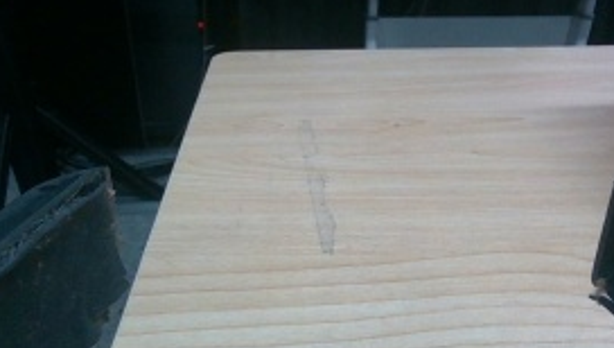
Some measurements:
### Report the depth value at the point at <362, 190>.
Its depth is about 263 mm.

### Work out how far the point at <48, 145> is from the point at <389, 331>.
My estimate is 1230 mm.

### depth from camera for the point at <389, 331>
That's 178 mm.

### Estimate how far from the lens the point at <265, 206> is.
Depth: 250 mm.

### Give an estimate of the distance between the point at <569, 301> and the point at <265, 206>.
Roughly 142 mm.

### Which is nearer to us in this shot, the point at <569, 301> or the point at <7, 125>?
The point at <569, 301> is closer.

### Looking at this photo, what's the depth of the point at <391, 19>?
Around 1498 mm.

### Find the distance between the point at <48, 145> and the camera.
Roughly 1205 mm.

